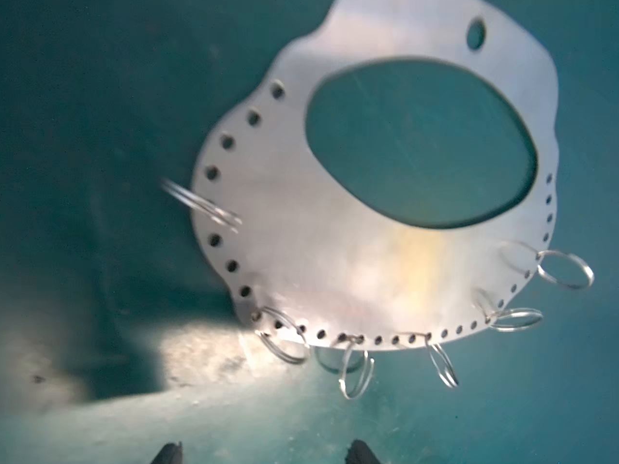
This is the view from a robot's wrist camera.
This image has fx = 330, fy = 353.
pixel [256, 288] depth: 108 millimetres
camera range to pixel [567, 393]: 244 millimetres
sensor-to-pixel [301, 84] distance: 100 millimetres
